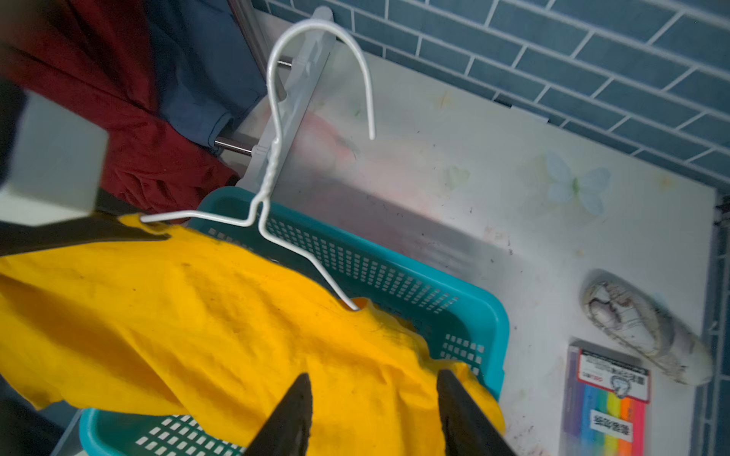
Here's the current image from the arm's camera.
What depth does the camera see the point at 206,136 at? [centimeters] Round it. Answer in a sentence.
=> The point at 206,136 sits 37 centimeters from the camera.
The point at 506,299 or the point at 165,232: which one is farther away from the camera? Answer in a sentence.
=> As for the point at 506,299 and the point at 165,232, the farther away is the point at 506,299.
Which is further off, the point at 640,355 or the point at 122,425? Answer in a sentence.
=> Of the point at 640,355 and the point at 122,425, the one with the larger depth is the point at 640,355.
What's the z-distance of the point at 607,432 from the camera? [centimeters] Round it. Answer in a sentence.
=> The z-distance from the camera to the point at 607,432 is 32 centimeters.
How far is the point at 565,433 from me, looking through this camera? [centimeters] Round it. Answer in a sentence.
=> Relative to the camera, the point at 565,433 sits at a depth of 32 centimeters.
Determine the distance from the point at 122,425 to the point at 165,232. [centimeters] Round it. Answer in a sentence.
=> Going straight from the point at 122,425 to the point at 165,232 covers 20 centimeters.
